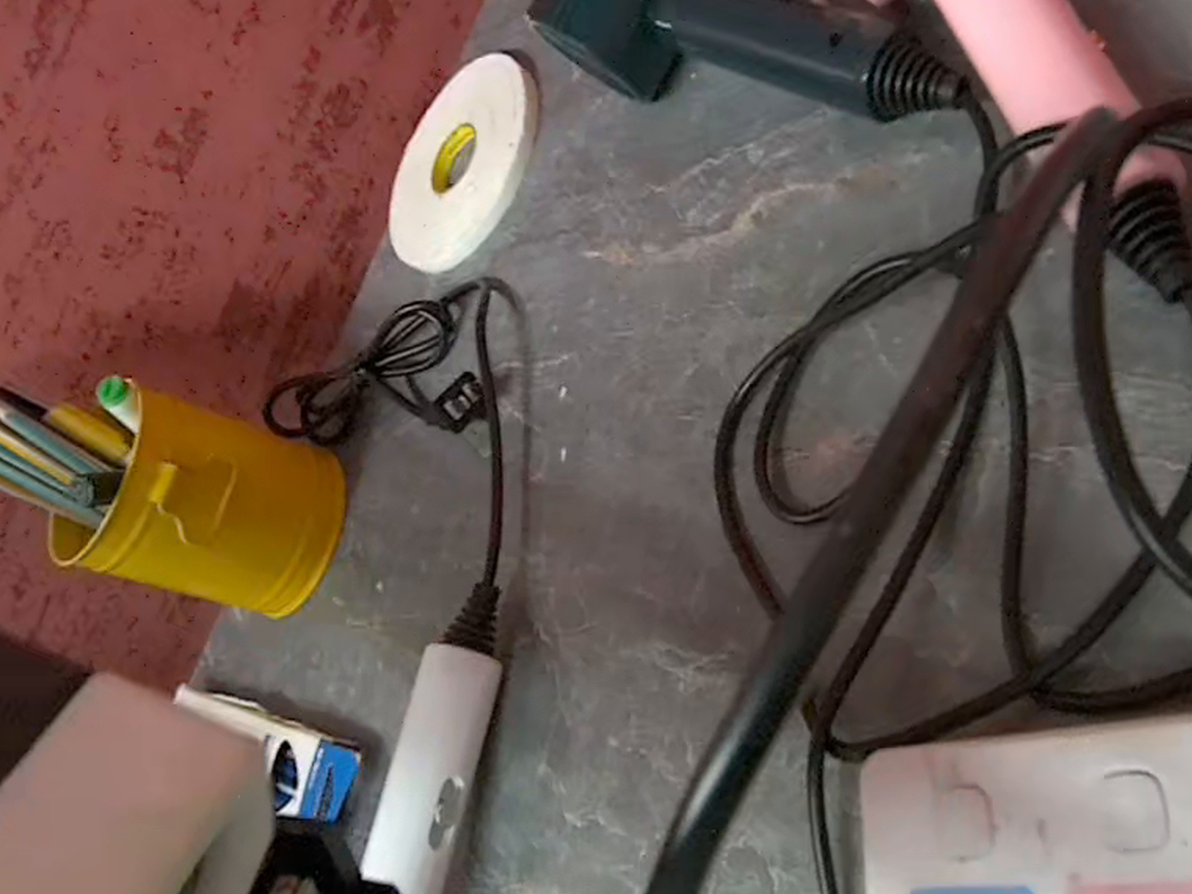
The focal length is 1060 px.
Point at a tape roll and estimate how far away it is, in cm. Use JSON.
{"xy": [468, 156], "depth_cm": 60.4}
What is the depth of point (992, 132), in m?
0.35
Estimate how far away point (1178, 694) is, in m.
0.27
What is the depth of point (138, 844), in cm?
10.1
